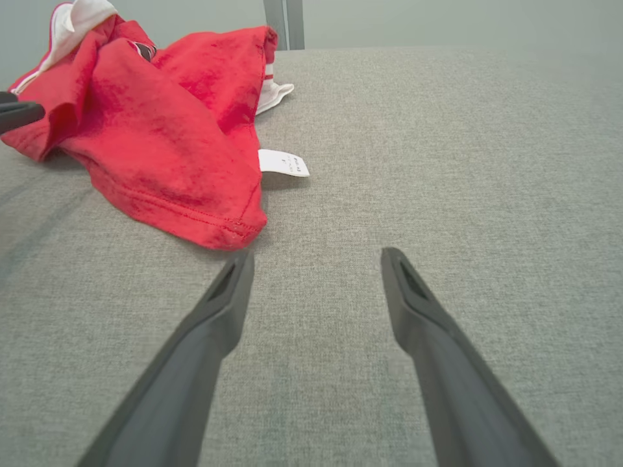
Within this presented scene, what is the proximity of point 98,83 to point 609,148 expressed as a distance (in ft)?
1.25

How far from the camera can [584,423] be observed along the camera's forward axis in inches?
5.29

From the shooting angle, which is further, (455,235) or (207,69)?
(207,69)

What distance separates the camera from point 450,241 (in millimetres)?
186

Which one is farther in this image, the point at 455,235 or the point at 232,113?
the point at 232,113

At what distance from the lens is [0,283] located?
7.02 inches

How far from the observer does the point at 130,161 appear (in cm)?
19.7

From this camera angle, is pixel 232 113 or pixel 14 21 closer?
pixel 232 113

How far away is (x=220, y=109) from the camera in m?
0.23

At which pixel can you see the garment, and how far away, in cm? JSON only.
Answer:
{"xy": [163, 117], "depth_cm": 19.7}

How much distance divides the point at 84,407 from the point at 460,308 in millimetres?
189

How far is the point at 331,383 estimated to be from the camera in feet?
0.48

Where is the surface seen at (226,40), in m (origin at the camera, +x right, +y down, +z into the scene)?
(-0.066, -0.152, 0.247)

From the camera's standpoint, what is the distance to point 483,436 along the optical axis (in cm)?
5.6

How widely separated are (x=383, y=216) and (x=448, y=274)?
0.164ft

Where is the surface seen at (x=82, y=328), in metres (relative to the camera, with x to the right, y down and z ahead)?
(-0.120, 0.050, 0.163)

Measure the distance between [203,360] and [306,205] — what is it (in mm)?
142

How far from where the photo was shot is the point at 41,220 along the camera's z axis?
205 millimetres
